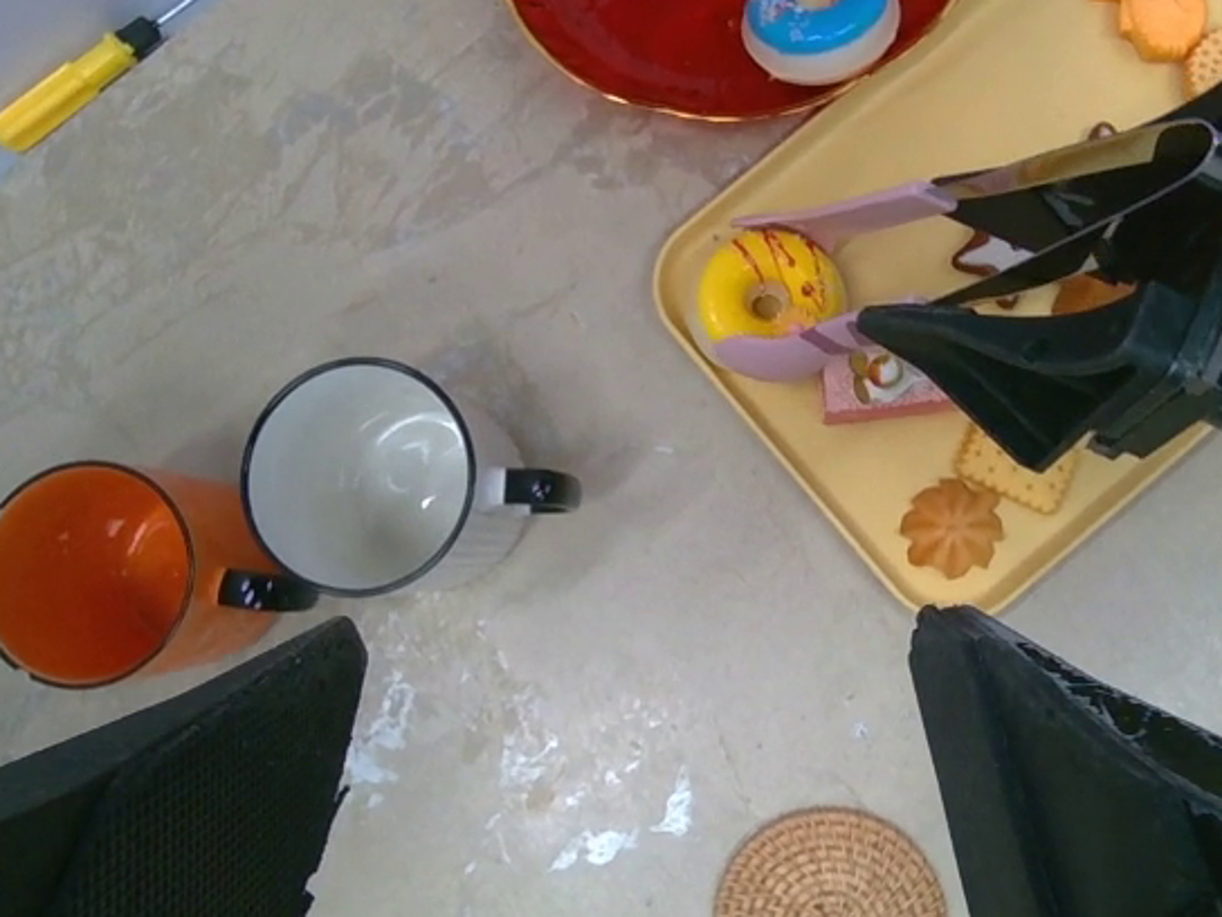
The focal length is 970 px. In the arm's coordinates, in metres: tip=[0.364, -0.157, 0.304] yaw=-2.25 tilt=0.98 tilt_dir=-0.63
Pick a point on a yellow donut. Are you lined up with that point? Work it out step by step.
Yellow donut: at (771, 288)
Where the gripper would land if lowered vertically: (737, 618)
Error right in the picture ≈ 0.018 m
Error up in the picture ≈ 0.139 m
Picture right, in the arm's axes = (cos(yaw), sin(yaw)) = (cos(-2.25), sin(-2.25)) = (-0.628, -0.778)
Picture up, in the arm's axes = (-sin(yaw), cos(yaw)) = (0.778, -0.628)
Move = error right × picture right + error up × picture up = 0.018 × (-0.628, -0.778) + 0.139 × (0.778, -0.628) = (0.097, -0.101) m
Goal = tip + move = (0.364, -0.157) + (0.097, -0.101) = (0.461, -0.258) m
Distance to move = √(0.097² + (-0.101)²) = 0.140 m
Lined up (within 0.02 m)? 0.140 ≥ 0.02, so no
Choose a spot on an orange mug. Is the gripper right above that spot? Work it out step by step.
Orange mug: at (131, 585)
Where the gripper would land if lowered vertically: (737, 618)
Error right in the picture ≈ -0.276 m
Error up in the picture ≈ 0.015 m
Picture right, in the arm's axes = (cos(yaw), sin(yaw)) = (cos(-2.25), sin(-2.25)) = (-0.628, -0.778)
Picture up, in the arm's axes = (-sin(yaw), cos(yaw)) = (0.778, -0.628)
Move = error right × picture right + error up × picture up = -0.276 × (-0.628, -0.778) + 0.015 × (0.778, -0.628) = (0.185, 0.205) m
Goal = tip + move = (0.364, -0.157) + (0.185, 0.205) = (0.549, 0.048) m
Distance to move = √(0.185² + 0.205²) = 0.276 m
Lined up (within 0.02 m)? 0.276 ≥ 0.02, so no
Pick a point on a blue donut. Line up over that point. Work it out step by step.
Blue donut: at (798, 30)
Where the gripper would land if lowered vertically: (737, 618)
Error right in the picture ≈ 0.030 m
Error up in the picture ≈ 0.251 m
Picture right, in the arm's axes = (cos(yaw), sin(yaw)) = (cos(-2.25), sin(-2.25)) = (-0.628, -0.778)
Picture up, in the arm's axes = (-sin(yaw), cos(yaw)) = (0.778, -0.628)
Move = error right × picture right + error up × picture up = 0.030 × (-0.628, -0.778) + 0.251 × (0.778, -0.628) = (0.176, -0.181) m
Goal = tip + move = (0.364, -0.157) + (0.176, -0.181) = (0.540, -0.338) m
Distance to move = √(0.176² + (-0.181)²) = 0.252 m
Already lined up (within 0.02 m)? 0.252 ≥ 0.02, so no
